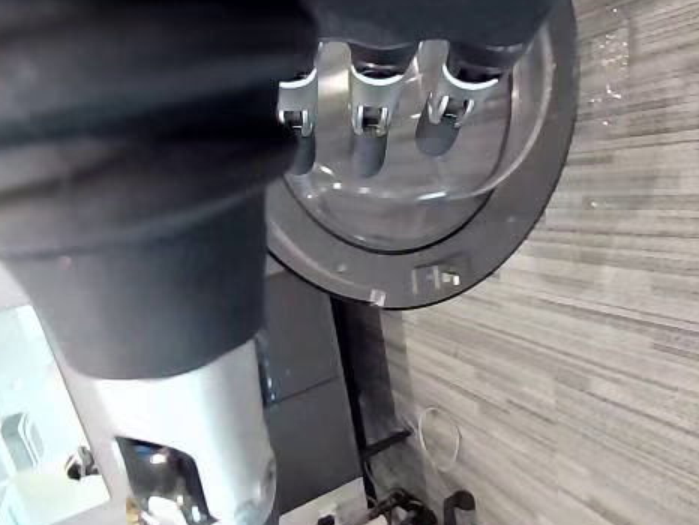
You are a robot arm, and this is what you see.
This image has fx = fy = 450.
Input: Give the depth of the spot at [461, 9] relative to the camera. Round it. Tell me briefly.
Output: Depth: 7cm.
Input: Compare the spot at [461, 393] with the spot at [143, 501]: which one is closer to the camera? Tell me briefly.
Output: The spot at [143, 501] is closer to the camera.
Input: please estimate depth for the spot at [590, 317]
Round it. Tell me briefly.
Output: I'd say 89cm.
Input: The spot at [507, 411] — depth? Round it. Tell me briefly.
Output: Roughly 115cm from the viewpoint.
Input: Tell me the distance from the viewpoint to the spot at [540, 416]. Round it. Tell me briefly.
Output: Depth: 105cm.
